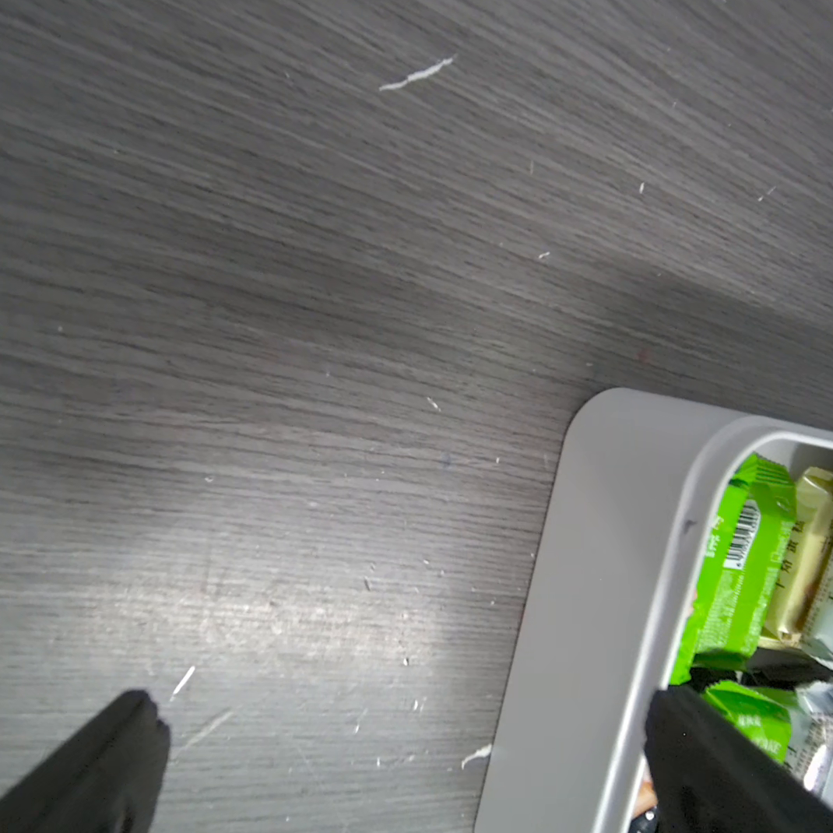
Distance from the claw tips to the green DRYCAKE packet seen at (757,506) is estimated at 16.8 centimetres.
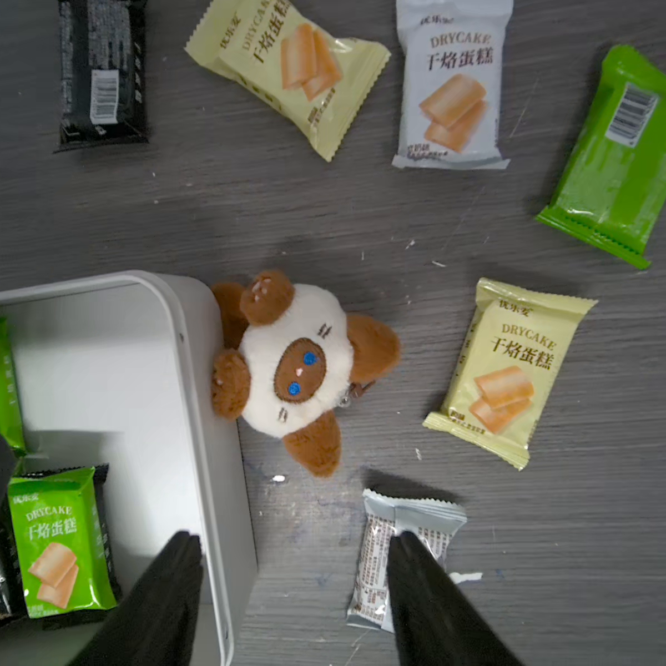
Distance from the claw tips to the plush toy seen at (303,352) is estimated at 9.0 centimetres.
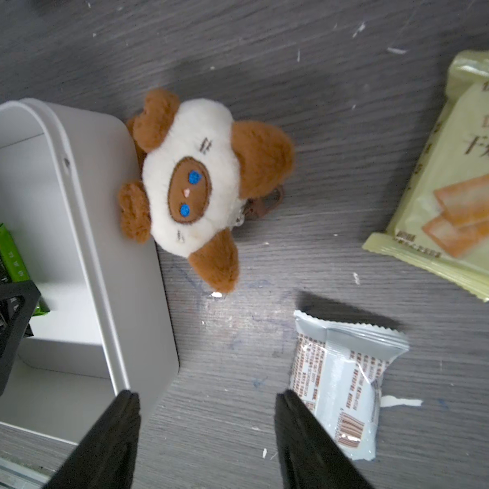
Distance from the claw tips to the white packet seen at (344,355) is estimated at 8.2 centimetres.
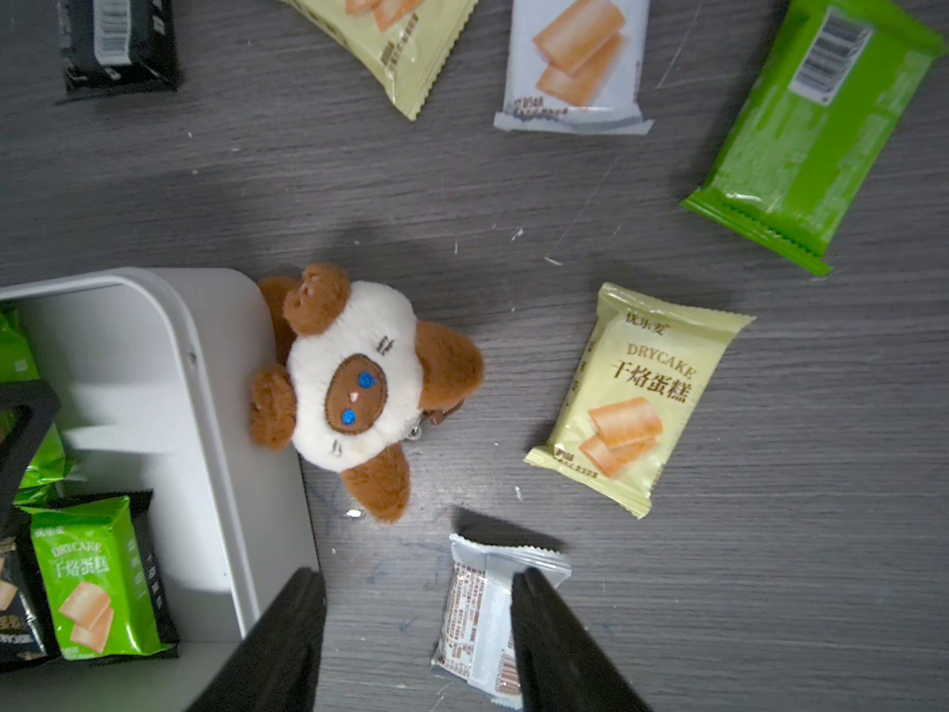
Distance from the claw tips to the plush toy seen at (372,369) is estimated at 7.3 centimetres.
